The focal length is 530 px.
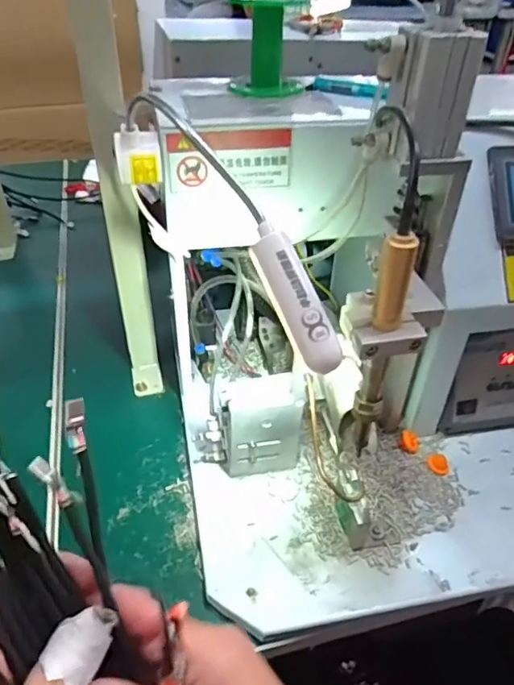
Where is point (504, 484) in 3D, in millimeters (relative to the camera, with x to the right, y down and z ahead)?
(218, 125, 466)

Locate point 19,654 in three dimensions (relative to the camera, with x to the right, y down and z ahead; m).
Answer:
(-0.091, 0.119, 0.202)

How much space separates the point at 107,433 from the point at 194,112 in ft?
0.997

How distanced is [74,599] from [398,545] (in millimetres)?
281

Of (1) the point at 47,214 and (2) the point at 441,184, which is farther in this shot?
(1) the point at 47,214

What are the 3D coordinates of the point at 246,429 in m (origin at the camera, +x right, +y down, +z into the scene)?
(-0.009, 0.071, 0.428)

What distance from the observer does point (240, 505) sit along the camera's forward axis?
0.445 meters

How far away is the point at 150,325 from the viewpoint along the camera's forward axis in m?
0.563

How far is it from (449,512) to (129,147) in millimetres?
385

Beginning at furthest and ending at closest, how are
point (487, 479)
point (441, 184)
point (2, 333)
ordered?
point (2, 333)
point (487, 479)
point (441, 184)

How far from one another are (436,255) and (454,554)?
232 millimetres

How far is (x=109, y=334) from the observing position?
2.100 ft

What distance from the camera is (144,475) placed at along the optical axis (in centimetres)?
48.3

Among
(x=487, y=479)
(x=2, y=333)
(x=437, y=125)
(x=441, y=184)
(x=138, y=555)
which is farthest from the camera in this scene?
(x=2, y=333)

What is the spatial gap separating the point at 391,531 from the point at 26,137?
1.508m

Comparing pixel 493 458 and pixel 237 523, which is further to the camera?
pixel 493 458

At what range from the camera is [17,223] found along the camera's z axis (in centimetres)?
83.8

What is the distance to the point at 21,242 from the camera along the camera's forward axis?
32.14 inches

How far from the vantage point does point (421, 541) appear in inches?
16.58

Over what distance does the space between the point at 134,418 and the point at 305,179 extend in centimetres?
28.6

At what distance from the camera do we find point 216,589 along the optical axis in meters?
0.391

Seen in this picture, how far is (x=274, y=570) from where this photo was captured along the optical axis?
400mm

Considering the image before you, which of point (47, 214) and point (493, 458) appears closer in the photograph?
point (493, 458)
